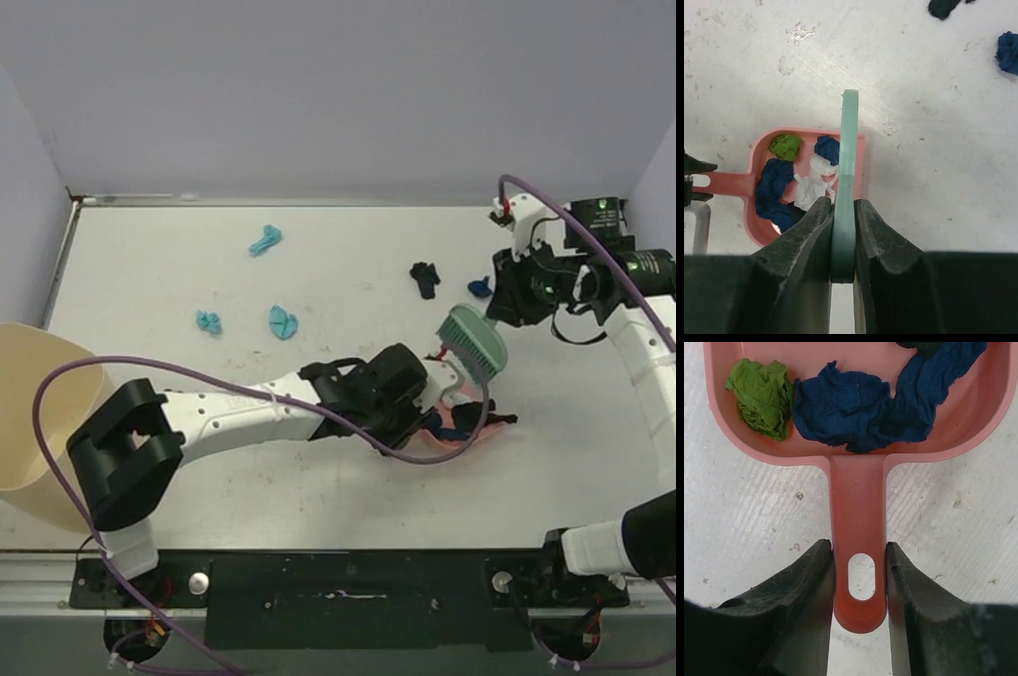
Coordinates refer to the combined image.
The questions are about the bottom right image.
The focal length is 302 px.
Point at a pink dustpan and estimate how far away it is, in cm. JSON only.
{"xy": [858, 502], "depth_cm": 13.6}
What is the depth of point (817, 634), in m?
0.096
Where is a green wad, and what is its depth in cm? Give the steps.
Location: (760, 393)
Endpoints: (756, 431), (762, 364)
Size in pixels = sqrt((762 - 756)^2 + (431 - 364)^2) = 67 px
Real size: about 3.1 cm
Depth = focal length * real size / size in pixels = 302 * 3.1 / 67 = 14.0 cm
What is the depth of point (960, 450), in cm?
13.1
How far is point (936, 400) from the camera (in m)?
0.141
